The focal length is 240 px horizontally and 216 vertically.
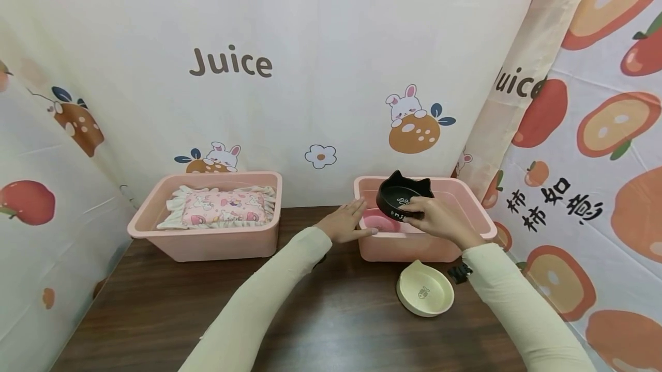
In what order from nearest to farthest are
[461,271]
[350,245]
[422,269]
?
1. [461,271]
2. [422,269]
3. [350,245]

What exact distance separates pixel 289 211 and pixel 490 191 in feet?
1.91

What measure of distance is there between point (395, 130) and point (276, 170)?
350 millimetres

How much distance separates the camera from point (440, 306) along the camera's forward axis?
22.46 inches

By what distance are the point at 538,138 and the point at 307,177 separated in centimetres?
53.5

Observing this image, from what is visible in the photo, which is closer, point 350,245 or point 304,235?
point 304,235

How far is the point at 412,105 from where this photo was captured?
581 mm

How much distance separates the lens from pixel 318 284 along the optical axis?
1.972ft

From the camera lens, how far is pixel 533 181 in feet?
1.65

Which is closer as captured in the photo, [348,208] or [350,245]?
[348,208]

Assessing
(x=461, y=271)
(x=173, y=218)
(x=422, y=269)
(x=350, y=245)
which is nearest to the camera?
(x=461, y=271)

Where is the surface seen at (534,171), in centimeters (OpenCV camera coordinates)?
(42.3, -3.5, 49.8)

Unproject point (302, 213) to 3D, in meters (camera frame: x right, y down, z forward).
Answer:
(-0.093, 0.100, 0.793)

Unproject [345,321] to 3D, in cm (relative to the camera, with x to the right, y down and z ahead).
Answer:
(3.4, 33.7, 54.0)

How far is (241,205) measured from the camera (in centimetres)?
60.0

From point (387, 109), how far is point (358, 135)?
0.317 ft

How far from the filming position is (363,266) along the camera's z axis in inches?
25.78

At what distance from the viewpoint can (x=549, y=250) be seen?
485 millimetres

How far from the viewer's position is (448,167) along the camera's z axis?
0.72m

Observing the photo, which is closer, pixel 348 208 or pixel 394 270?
pixel 348 208

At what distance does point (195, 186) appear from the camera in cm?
70.4

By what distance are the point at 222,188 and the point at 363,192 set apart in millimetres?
411

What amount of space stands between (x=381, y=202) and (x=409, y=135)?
0.23 meters
